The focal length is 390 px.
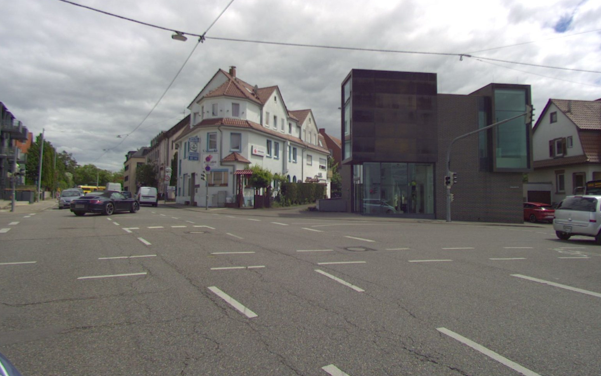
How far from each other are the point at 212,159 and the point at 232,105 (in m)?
5.33

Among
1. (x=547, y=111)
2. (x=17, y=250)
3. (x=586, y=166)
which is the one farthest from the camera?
(x=547, y=111)

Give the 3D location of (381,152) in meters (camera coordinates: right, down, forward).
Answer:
(5.49, -2.32, 26.01)

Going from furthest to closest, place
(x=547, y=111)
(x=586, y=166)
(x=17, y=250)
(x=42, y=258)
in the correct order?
(x=547, y=111) → (x=586, y=166) → (x=17, y=250) → (x=42, y=258)

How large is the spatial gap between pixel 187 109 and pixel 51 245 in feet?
110

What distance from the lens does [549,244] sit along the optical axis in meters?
11.8

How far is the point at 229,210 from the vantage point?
32.2m

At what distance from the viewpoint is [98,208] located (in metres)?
19.5

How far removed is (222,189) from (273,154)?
27.0ft

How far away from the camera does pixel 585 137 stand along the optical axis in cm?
3032

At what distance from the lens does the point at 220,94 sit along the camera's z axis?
3672cm

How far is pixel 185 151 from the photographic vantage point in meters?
43.1

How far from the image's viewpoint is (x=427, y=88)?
2657cm

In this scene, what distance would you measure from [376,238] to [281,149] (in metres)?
32.0

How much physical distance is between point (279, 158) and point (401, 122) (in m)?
18.8

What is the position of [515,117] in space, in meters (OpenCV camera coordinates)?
(11.25, -3.59, 20.02)

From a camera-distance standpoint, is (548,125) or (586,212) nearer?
(586,212)

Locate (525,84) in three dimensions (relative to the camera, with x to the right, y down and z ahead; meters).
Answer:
(16.19, -7.20, 27.32)

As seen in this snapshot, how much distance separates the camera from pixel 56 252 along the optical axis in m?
8.19

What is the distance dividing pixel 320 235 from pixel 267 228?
2.92 metres

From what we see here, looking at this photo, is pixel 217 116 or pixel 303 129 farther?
pixel 303 129

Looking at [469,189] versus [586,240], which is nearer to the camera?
[586,240]

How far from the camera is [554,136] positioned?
110 ft
